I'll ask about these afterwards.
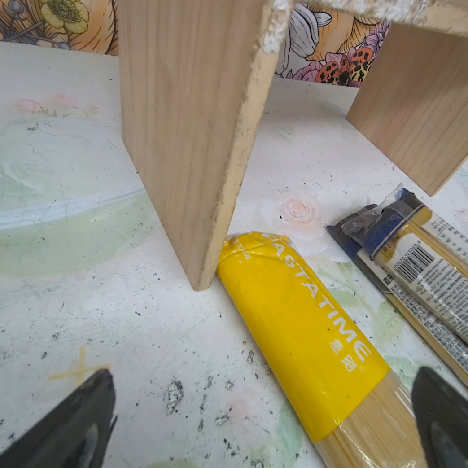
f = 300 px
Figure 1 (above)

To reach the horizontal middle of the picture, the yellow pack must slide left.
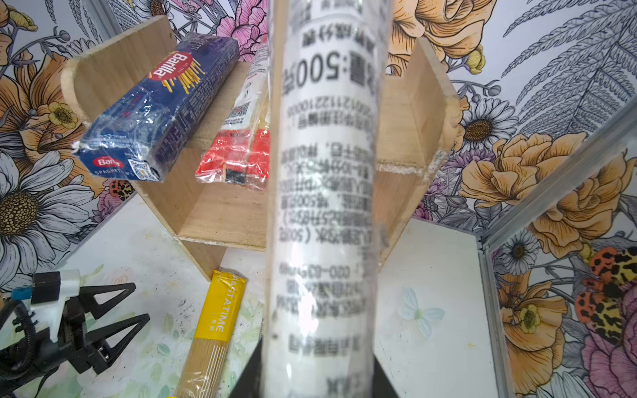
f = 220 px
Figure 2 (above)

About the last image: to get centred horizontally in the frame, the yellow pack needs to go right.
